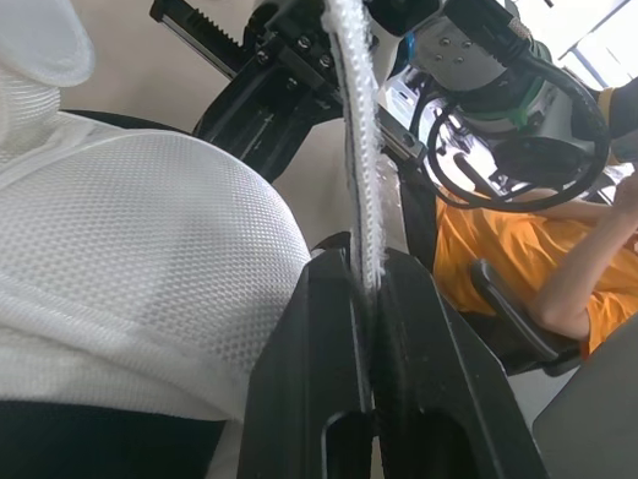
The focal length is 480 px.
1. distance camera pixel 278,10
roughly 18.5 centimeters
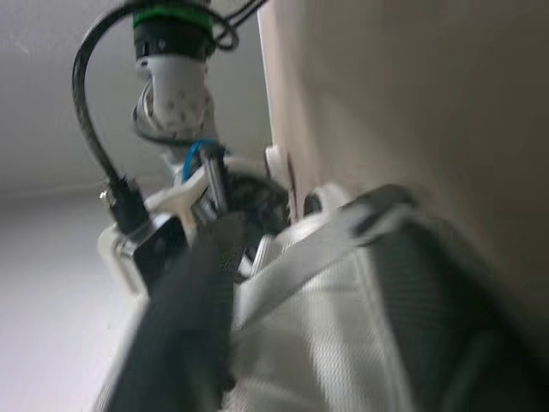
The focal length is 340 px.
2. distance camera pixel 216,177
roughly 18.0 centimeters
